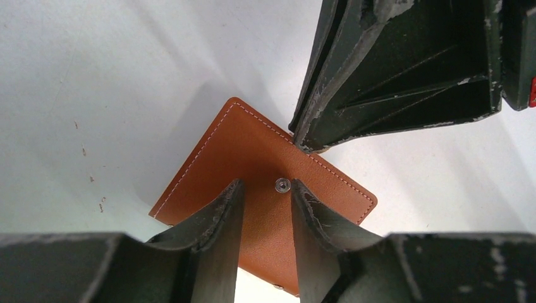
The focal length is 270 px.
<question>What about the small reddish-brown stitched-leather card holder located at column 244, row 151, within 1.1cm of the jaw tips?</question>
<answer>No</answer>
